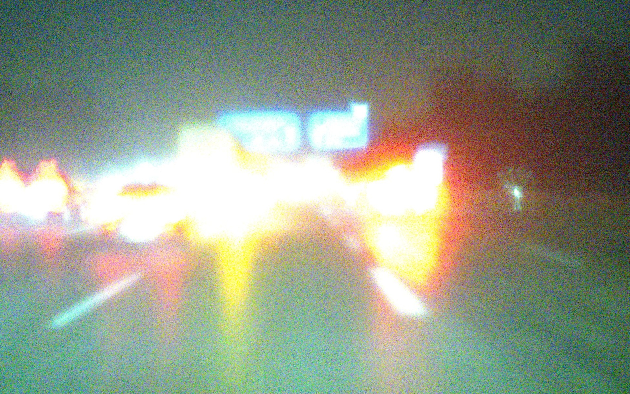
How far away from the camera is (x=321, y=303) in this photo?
13426 mm

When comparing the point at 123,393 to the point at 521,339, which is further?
the point at 521,339

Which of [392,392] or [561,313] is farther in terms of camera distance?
[561,313]

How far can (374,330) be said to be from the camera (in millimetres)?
11191

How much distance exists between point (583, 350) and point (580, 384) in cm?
180

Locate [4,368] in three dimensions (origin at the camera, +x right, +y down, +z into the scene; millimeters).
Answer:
(-2408, 1357, 8778)

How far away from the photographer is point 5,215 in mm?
32622

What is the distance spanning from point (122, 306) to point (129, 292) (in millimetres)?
1598

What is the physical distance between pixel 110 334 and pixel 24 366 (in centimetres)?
199

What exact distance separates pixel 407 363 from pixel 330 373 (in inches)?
29.2

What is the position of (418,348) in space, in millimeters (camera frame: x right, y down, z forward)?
(959, 1403, 10231)

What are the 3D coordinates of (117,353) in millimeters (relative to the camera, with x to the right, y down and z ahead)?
(-1678, 1364, 9659)

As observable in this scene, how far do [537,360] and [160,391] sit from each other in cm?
339

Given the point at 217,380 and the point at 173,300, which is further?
the point at 173,300

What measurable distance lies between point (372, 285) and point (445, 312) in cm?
335

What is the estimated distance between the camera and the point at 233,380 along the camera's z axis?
837 centimetres

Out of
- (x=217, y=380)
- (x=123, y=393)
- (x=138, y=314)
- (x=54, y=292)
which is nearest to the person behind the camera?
(x=123, y=393)

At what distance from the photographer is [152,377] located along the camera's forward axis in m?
8.69

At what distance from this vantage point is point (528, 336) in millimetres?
10661

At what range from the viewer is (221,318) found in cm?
1189

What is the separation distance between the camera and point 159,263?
1890cm

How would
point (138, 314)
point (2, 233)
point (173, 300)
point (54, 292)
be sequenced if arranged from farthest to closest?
point (2, 233)
point (54, 292)
point (173, 300)
point (138, 314)

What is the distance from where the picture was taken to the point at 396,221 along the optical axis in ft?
127
